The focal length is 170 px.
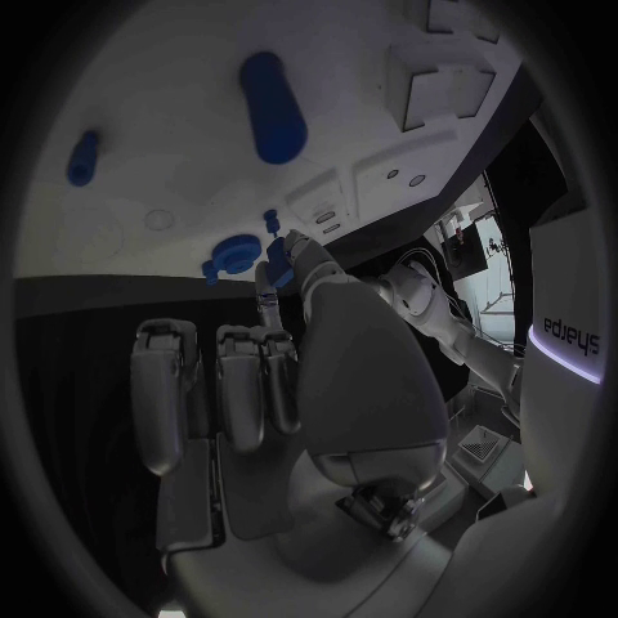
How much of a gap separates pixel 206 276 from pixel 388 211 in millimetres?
283

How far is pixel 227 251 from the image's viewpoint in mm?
176

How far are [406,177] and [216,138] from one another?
0.625 feet

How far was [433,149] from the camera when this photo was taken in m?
0.12

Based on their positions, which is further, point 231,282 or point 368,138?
point 231,282

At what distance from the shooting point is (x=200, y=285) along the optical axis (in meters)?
0.27

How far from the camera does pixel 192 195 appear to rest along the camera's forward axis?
98 mm

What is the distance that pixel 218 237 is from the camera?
164 mm

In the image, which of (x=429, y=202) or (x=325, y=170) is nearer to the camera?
(x=325, y=170)

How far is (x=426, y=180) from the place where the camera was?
0.17m

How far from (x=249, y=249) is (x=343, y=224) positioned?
13.8cm

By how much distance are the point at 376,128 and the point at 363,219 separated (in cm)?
15.1

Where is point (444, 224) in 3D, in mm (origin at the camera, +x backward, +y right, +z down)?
(-1231, 1308, -625)

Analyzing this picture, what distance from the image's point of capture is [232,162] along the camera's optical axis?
0.09 meters

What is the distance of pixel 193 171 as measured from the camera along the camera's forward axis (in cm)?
8.0

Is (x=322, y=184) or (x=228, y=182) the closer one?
(x=228, y=182)

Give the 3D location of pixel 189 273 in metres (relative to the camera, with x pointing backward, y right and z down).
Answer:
(-0.203, -0.158, -0.038)

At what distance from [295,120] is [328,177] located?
4.60 inches

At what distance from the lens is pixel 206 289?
299 mm

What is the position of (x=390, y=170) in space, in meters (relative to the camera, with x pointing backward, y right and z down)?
(-0.140, 0.086, -0.111)

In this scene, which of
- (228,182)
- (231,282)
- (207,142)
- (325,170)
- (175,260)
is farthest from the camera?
(231,282)

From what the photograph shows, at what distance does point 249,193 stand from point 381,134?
0.12m

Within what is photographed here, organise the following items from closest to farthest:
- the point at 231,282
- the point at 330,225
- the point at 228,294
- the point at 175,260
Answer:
the point at 175,260, the point at 330,225, the point at 231,282, the point at 228,294
